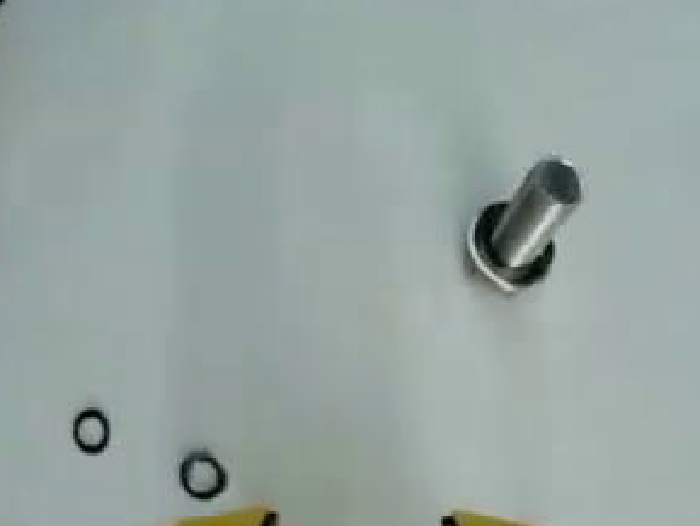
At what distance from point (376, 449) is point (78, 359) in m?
0.127

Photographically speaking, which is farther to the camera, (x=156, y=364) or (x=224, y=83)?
(x=224, y=83)

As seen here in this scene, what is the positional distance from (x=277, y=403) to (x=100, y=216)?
0.118 m

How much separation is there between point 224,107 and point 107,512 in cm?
18.9

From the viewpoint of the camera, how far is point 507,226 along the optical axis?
17.6 centimetres

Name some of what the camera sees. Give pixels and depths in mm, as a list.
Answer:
- washers [202,476]: 176 mm

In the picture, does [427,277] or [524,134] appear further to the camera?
[524,134]

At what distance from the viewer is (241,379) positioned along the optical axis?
7.48 inches

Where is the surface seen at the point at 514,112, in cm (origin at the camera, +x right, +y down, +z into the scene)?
(8.1, -7.5, 23.9)

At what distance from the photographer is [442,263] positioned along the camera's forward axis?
0.209m

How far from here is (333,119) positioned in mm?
234

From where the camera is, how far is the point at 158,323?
0.647ft

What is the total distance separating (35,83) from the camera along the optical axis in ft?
0.811

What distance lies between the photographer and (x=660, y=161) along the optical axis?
0.763 ft

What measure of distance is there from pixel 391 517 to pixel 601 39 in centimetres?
28.3

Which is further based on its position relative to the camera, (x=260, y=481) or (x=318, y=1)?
(x=318, y=1)

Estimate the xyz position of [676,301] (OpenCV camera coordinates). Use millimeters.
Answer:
(152, 16, 204)

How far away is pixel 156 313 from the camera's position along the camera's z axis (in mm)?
199
